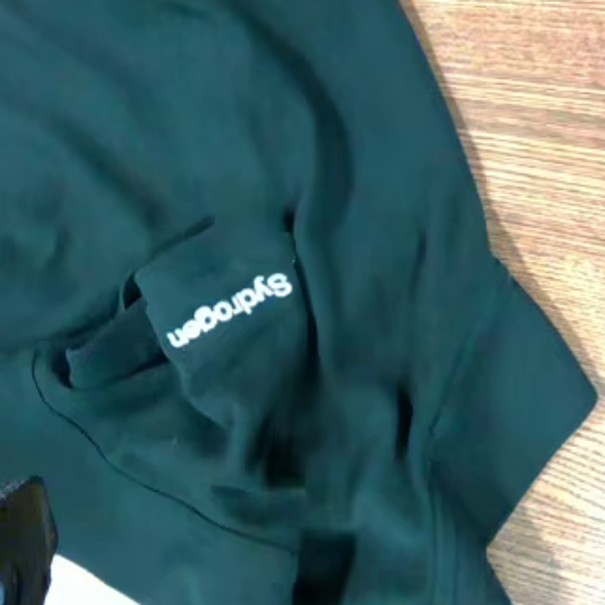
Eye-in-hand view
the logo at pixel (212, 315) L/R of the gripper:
left
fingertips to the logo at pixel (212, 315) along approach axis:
0.162 m
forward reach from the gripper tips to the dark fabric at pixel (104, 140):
0.242 m
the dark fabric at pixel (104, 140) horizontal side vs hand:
left
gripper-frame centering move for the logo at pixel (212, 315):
left 0.065 m and down 0.049 m
